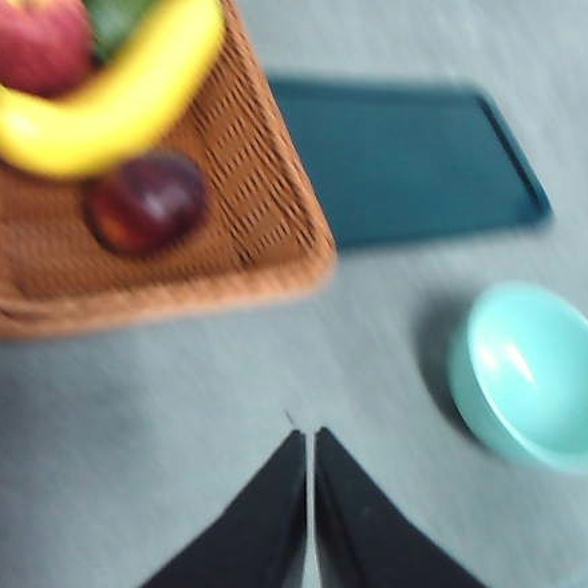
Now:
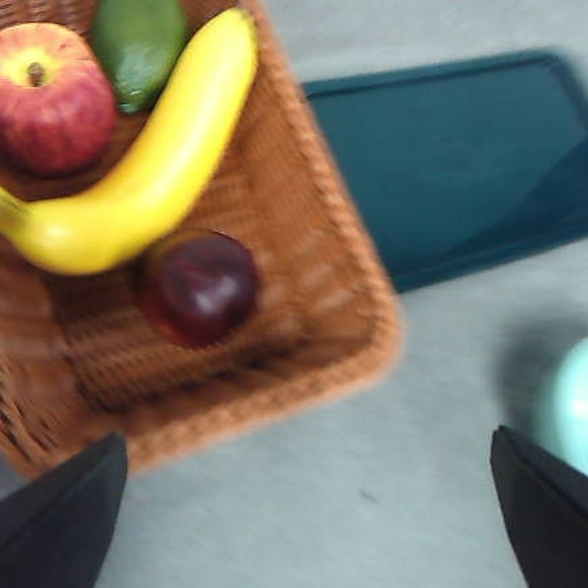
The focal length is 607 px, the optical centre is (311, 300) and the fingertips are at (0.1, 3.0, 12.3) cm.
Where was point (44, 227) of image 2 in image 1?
[14, 112]
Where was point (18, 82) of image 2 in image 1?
out of view
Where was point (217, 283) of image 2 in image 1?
[169, 190]
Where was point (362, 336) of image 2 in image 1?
[297, 253]
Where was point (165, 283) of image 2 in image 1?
[119, 181]
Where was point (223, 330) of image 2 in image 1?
[167, 238]
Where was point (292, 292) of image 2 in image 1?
[234, 226]
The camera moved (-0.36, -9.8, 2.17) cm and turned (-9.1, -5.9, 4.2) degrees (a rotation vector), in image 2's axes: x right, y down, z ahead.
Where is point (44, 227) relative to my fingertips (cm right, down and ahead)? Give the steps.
Match in image 1: (14, 112)
Lens distortion: small
With the camera's turn undone = (14, 112) rotated by (9.1, 5.9, -4.2) degrees = (56, 33)
Disparity in y = 33 - 227 = -194 px
Pixels from centre = 33 - 300 = -267 px
Depth = (focal length × move down - pixels from centre × move ahead) / disparity = (607 × (-9.8) - (-267) × 2.17) / (-194) = (-5948.6 - (-579.39)) / (-194) = -5369.21 / (-194) = 27.7 cm
Right of the camera = (x - centre x) × depth / focal length = (44 - 311) × 27.7 / 607 = -12.2 cm
Down from the camera = (y - centre y) × depth / focal length = (227 - 300) × 27.7 / 607 = -3.3 cm
Offset = (right, down, depth) - fingertips = (-12.2, -3.3, 27.7) - (0.1, 3.0, 12.3) = (-12.3, -6.3, 15.4) cm
Between the fingers? no
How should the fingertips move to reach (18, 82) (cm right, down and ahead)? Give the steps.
Match in image 1: out of view, so can't triangulate
Depth ≈ 28.9 cm
Right of the camera = (x - centre x) × depth / focal length = (18 - 311) × 28.9 / 607 = -14.0 cm
Down from the camera = (y - centre y) × depth / focal length = (82 - 300) × 28.9 / 607 = -10.4 cm
Offset = (right, down, depth) - fingertips = (-14.0, -10.4, 28.9) - (0.1, 3.0, 12.3) = (-14.1, -13.4, 16.6) cm
Between the fingers? no
